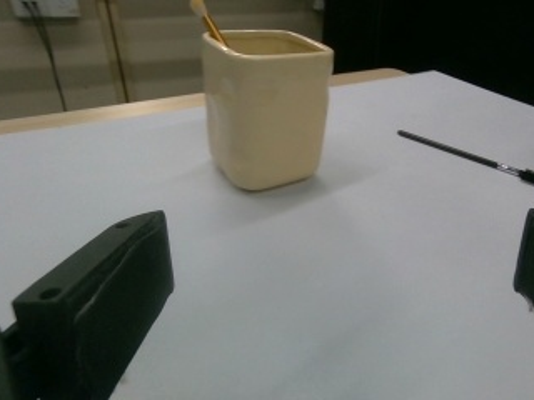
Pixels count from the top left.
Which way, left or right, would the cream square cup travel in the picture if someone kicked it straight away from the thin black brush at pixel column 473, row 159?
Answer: left
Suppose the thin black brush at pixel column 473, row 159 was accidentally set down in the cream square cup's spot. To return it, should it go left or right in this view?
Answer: right
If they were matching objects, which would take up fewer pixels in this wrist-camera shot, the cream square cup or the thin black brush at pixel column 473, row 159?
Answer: the thin black brush
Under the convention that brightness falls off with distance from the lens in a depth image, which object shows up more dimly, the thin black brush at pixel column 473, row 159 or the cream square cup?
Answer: the thin black brush
